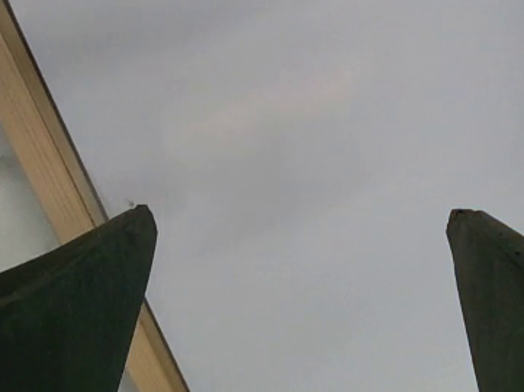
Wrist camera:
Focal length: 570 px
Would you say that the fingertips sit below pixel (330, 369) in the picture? No.
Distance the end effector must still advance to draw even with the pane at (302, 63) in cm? 14.5 cm.
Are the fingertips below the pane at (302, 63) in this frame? Yes.
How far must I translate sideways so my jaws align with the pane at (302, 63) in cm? Left 0.8 cm.
